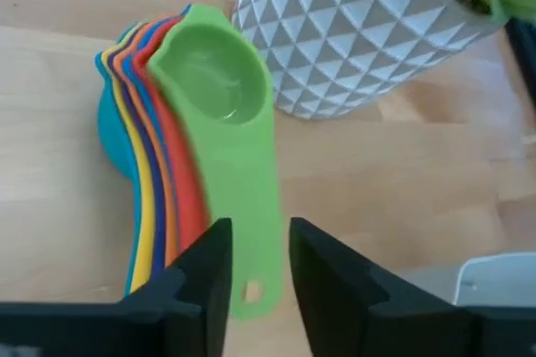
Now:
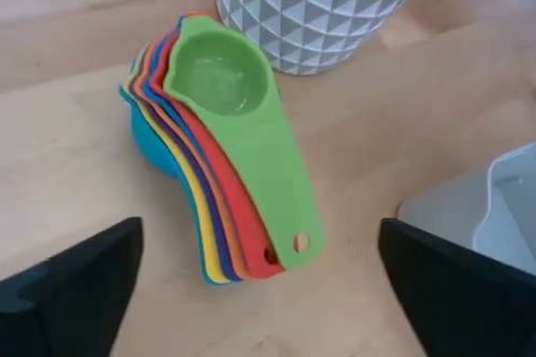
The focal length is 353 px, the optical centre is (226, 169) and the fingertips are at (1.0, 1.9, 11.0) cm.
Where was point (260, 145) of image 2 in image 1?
[238, 164]
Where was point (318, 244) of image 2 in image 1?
[272, 299]
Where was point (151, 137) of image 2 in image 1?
[114, 120]
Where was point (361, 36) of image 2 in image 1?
[367, 95]
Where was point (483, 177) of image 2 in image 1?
[454, 273]
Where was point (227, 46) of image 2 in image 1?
[231, 48]
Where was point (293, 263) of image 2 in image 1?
[241, 313]
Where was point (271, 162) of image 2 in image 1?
[245, 187]
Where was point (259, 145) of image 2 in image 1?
[238, 163]
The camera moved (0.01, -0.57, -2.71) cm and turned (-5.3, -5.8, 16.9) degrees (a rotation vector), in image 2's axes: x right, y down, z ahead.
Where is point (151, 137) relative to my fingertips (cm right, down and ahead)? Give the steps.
Match in image 1: (114, 120)
Lens distortion: small
Without the rotation = (114, 120) rotated by (5.3, 5.8, -16.9) degrees = (137, 118)
Shift in y = 118 - 137 = -19 px
Pixels from centre = 118 - 169 = -51 px
Depth = (focal length · move down - pixels from centre · move ahead) / shift = (353 · (-0.57) - (-51) · (-2.71)) / (-19) = (-201.21 - 138.21) / (-19) = -339.42 / (-19) = 17.9 cm
Right of the camera = (x - centre x) · depth / focal length = (151 - 226) · 17.9 / 353 = -3.8 cm
Down from the camera = (y - centre y) · depth / focal length = (137 - 169) · 17.9 / 353 = -1.6 cm
Offset = (right, down, depth) - fingertips = (-3.8, -1.6, 17.9) - (1.0, 1.9, 11.0) = (-4.8, -3.5, 6.9) cm
Would the fingertips close on that exact spot? no
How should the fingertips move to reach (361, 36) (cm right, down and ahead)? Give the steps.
Match in image 1: (367, 95)
Lens distortion: small
Without the rotation = (367, 95) rotated by (5.3, 5.8, -16.9) degrees = (380, 10)
Shift in y = 10 - 36 = -26 px
Pixels from centre = 10 - 169 = -159 px
Depth = (focal length · move down - pixels from centre · move ahead) / shift = (353 · (-0.57) - (-159) · (-2.71)) / (-26) = (-201.21 - 430.89) / (-26) = -632.1 / (-26) = 24.3 cm
Right of the camera ≈ 9.4 cm
Down from the camera ≈ -9.3 cm
Offset = (right, down, depth) - fingertips = (9.4, -9.3, 24.3) - (1.0, 1.9, 11.0) = (8.4, -11.2, 13.3) cm
Would the fingertips close on that exact spot? no
